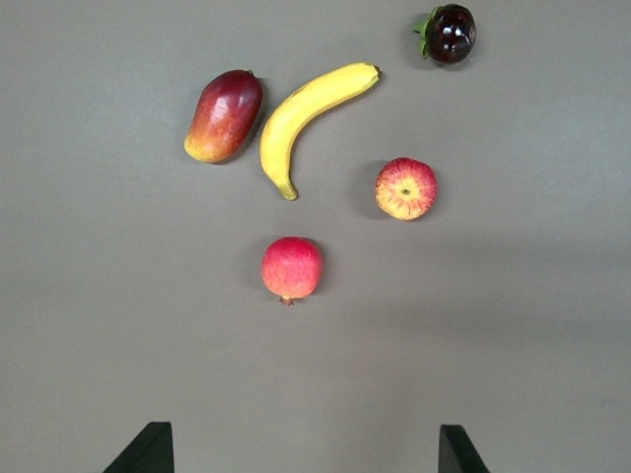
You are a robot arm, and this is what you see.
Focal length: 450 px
If the gripper ignored the item closer to the image's bottom edge, which of the apple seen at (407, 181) or the dark maroon fruit seen at (449, 32) would it pick?
the dark maroon fruit
Working rightmost-first in the camera view, which should be grasped before the other, the dark maroon fruit seen at (449, 32) or the banana?
the dark maroon fruit
Reading the picture upward from its lower edge, which comes last, the banana or the apple?
the banana
Moving a pointer leftward across the image, is the banana reached after the dark maroon fruit seen at (449, 32)?
yes
